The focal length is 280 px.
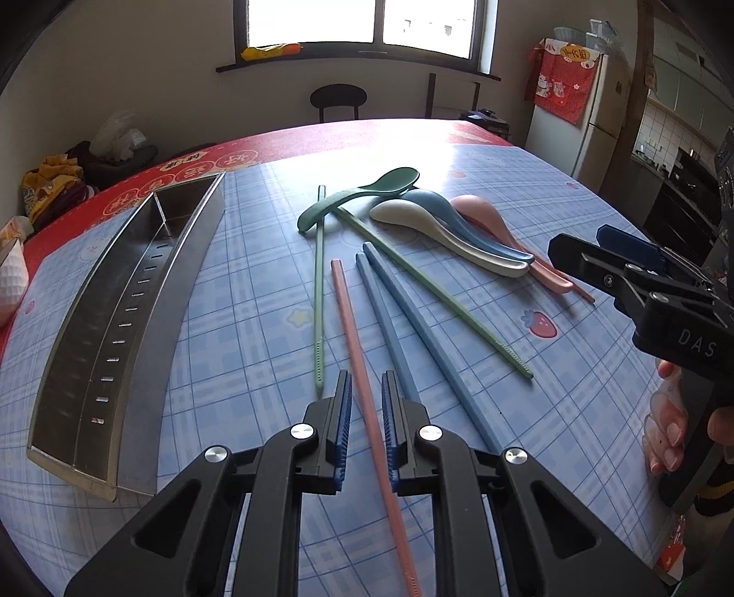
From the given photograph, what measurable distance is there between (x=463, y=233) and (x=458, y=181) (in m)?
0.134

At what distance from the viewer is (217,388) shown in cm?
13.7

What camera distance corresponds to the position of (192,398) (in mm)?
131

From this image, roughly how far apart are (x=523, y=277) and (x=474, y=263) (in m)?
0.044

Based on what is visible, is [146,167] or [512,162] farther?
[146,167]

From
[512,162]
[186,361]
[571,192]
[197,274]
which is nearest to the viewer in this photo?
[186,361]

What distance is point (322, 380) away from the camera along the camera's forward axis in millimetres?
140

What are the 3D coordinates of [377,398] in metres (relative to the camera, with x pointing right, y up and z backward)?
(0.007, -0.048, -0.139)

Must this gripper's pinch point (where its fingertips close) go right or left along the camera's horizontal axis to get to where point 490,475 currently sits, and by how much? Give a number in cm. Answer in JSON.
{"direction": "right", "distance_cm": 3.4}

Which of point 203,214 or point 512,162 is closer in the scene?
point 203,214

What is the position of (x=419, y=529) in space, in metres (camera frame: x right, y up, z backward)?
(0.024, -0.099, -0.095)

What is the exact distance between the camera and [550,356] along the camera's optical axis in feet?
0.510

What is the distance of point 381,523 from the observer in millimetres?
97

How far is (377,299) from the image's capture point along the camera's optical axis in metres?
0.178

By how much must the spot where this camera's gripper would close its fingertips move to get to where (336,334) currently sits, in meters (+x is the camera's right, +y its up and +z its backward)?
(-0.016, 0.018, -0.035)

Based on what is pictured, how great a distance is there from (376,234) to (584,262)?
0.166 metres

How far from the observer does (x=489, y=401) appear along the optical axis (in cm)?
13.7

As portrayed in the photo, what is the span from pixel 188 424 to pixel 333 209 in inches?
7.77

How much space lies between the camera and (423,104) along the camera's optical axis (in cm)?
120.4

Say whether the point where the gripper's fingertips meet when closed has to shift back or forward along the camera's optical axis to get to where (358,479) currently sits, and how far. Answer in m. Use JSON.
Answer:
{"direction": "back", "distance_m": 0.019}

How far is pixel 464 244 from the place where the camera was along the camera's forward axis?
0.218 m

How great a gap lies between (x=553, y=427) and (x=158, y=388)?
0.223m

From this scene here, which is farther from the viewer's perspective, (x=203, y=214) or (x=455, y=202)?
(x=455, y=202)

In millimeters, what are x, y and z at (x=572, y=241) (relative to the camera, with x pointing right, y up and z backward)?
(98, 30, -104)

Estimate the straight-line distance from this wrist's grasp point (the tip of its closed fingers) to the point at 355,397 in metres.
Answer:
0.016

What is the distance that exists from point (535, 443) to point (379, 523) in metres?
0.091

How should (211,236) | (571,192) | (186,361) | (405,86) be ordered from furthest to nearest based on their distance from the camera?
(405,86), (571,192), (211,236), (186,361)
